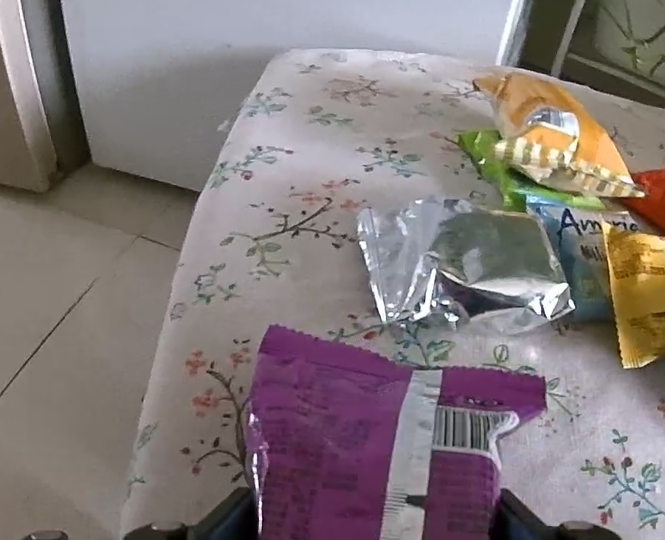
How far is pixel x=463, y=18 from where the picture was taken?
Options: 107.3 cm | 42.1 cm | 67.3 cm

42.1 cm

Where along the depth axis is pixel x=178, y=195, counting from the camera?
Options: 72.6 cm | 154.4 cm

72.6 cm

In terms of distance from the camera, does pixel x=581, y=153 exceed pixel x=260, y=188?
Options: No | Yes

No

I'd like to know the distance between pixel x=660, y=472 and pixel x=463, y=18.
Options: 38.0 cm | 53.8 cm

38.0 cm

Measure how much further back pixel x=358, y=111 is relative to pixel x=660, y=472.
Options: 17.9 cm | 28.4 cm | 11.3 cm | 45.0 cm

17.9 cm

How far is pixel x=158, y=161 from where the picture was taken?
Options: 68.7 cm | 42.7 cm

68.7 cm

